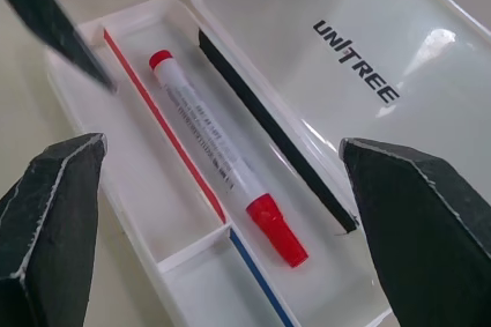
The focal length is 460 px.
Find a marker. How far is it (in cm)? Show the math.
Pixel: (243, 181)
Edge pixels: (153, 56), (299, 264)
Span in the image = √((299 − 153)² + (264 − 56)²) = 254 px
Actual span ≈ 13.3 cm
Depth = focal length × actual span / span in the image = 460 × 13.3 / 254 = 24.1 cm
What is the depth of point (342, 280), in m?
0.203
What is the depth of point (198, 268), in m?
0.203
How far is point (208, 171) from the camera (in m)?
0.228
